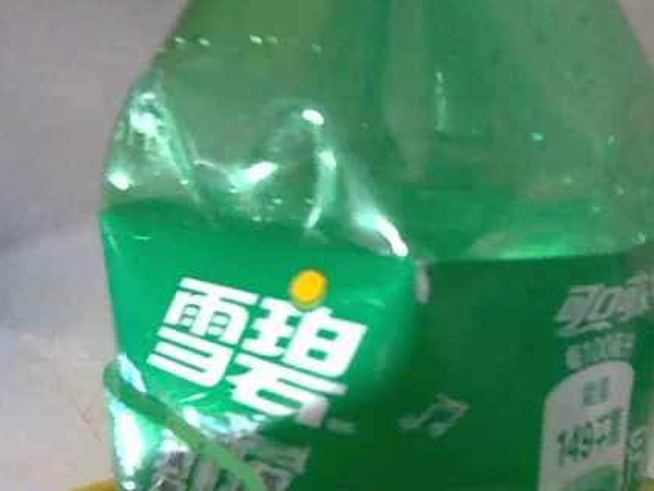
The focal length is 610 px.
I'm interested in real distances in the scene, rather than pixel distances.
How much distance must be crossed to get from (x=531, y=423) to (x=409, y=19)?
0.165 ft

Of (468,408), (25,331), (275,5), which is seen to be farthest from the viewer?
(25,331)

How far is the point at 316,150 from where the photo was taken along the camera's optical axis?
0.062m

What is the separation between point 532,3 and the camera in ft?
0.270

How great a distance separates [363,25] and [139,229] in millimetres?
38

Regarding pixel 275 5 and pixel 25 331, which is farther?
pixel 25 331

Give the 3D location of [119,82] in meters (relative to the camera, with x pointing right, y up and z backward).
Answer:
(-0.033, 0.026, -0.099)

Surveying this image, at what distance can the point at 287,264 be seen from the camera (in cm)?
5.4

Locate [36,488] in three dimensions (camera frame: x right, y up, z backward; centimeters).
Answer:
(-5.5, -4.6, -11.5)

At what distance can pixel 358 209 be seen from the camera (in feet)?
0.185

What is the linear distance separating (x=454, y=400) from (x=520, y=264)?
1.3 centimetres

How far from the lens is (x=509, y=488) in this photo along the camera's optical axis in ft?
0.170

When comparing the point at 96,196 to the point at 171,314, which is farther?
the point at 96,196

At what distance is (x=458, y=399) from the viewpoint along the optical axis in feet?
0.165

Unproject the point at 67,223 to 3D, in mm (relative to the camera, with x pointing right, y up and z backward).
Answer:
(-43, 4, -105)

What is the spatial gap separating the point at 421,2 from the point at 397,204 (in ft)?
0.111

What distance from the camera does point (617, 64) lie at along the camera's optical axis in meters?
0.090

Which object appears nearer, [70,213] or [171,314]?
[171,314]

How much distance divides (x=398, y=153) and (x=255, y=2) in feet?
0.127

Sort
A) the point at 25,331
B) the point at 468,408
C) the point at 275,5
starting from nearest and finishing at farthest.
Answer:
1. the point at 468,408
2. the point at 275,5
3. the point at 25,331

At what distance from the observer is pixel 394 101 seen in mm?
68

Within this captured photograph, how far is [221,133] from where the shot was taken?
0.066 metres

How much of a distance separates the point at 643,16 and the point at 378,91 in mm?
53
